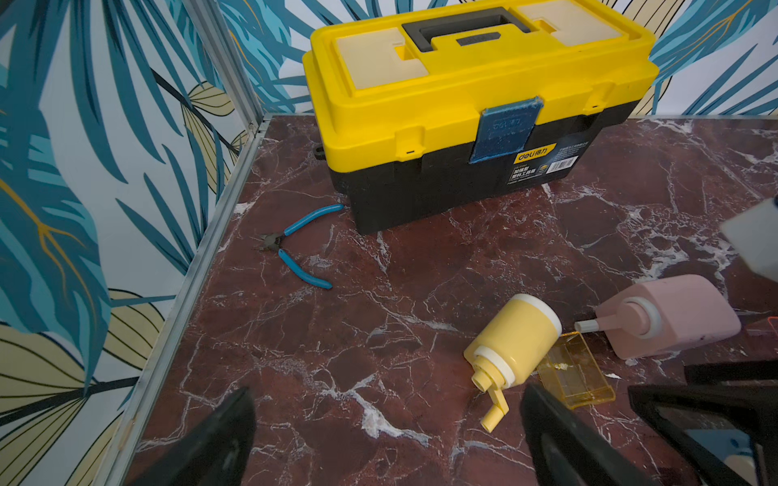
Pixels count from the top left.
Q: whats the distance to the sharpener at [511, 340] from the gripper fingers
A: Approximately 163 millimeters.
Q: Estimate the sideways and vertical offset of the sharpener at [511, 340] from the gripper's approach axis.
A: Right: 100 millimeters and down: 80 millimeters.
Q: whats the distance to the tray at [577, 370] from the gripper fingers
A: Approximately 284 millimeters.
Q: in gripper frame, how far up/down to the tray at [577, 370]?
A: Down: 154 millimeters.
